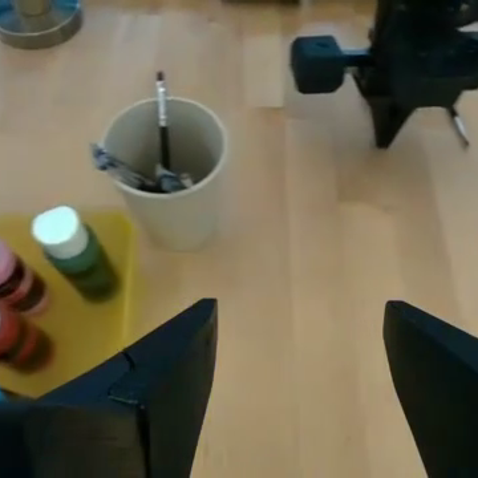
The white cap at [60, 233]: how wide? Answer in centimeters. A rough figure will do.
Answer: about 3 cm
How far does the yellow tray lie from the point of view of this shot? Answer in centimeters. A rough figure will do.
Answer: about 33 cm
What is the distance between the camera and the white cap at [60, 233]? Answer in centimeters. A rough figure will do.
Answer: about 25 cm
